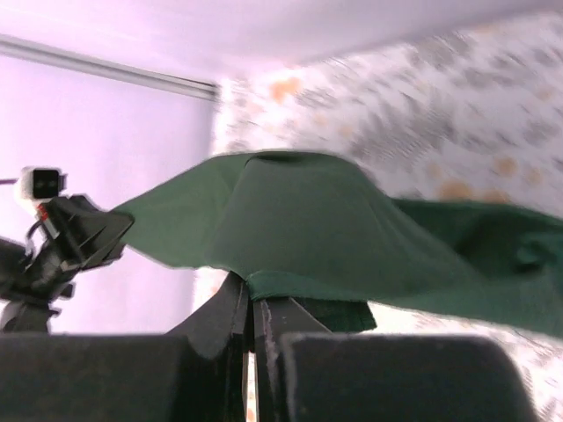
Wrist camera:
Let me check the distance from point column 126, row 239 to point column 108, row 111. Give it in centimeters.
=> 46.6 cm.
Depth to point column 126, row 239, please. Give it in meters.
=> 0.438 m.
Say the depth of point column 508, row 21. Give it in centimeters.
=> 38.6 cm.
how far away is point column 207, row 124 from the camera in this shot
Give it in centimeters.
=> 92.6 cm.
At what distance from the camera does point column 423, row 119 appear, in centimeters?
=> 45.5 cm.
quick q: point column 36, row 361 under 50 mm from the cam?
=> Yes.
